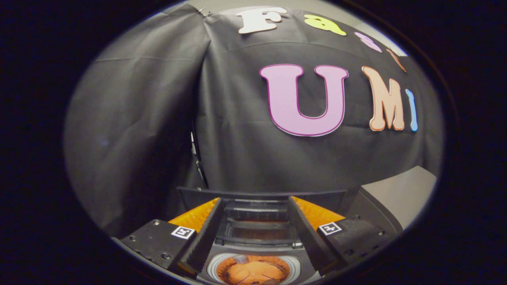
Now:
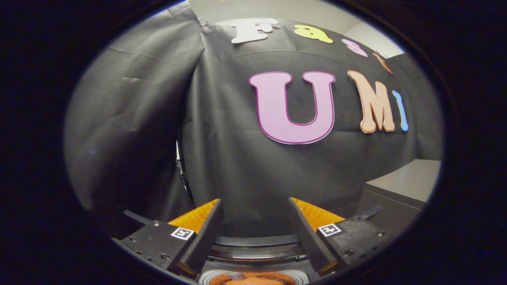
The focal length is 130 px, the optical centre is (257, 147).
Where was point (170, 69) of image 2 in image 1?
[177, 67]
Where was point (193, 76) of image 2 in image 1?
[202, 69]
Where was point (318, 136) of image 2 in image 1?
[327, 129]
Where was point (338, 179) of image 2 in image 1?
[343, 172]
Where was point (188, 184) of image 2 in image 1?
[204, 174]
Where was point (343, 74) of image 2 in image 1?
[356, 69]
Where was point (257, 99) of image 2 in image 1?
[268, 91]
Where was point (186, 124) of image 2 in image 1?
[199, 117]
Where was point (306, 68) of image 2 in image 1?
[318, 61]
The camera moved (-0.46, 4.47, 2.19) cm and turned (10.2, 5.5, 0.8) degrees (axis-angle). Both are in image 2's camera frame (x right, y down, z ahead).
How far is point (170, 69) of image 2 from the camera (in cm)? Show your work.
Same point in image 1: (177, 67)
Lens distortion: too large to triangulate
Depth ≈ 24.3 cm
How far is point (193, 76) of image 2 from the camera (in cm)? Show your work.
Same point in image 1: (202, 69)
Lens distortion: too large to triangulate
Depth ≈ 33.7 cm
